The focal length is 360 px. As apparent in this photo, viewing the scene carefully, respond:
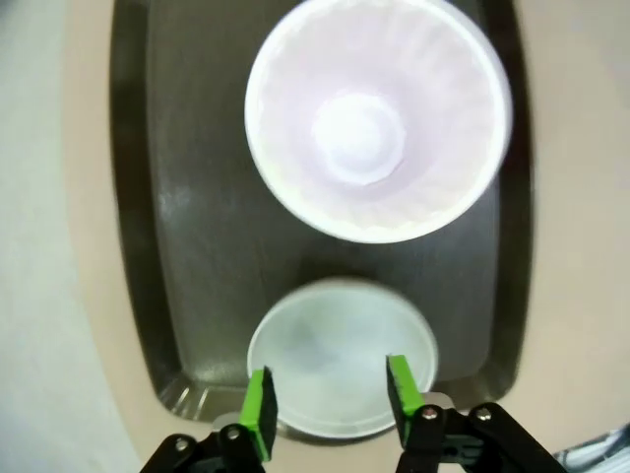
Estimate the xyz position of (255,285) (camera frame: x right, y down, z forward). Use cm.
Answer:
(-4.3, 3.1, 25.3)

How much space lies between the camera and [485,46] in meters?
0.21

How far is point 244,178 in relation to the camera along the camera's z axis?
0.24 m

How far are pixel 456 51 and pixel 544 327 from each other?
0.780ft

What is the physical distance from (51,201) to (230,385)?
0.743 feet

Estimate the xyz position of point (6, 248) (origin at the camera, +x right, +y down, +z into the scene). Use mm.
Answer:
(-320, 7, 271)

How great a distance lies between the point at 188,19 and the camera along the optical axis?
0.706 feet

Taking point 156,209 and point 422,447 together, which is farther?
point 156,209

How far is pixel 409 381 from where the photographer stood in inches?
4.51

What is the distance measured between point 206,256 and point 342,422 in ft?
0.49

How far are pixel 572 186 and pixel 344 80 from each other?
193mm

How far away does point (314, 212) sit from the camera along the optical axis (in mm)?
128

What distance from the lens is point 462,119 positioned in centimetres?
14.2

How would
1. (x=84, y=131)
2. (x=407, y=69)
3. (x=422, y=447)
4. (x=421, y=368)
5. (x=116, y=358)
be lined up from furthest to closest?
1. (x=116, y=358)
2. (x=84, y=131)
3. (x=421, y=368)
4. (x=407, y=69)
5. (x=422, y=447)

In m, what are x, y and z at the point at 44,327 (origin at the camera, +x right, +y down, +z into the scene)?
(-0.277, 0.088, 0.285)

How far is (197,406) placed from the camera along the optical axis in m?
0.26

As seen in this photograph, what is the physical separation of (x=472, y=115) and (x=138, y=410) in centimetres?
35.8

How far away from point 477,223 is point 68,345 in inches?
15.04

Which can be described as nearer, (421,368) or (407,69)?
(407,69)

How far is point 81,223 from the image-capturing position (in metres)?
0.26

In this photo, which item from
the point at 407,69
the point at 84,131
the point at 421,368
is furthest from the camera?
the point at 84,131

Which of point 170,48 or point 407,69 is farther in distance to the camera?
point 170,48

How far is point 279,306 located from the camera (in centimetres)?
19.5
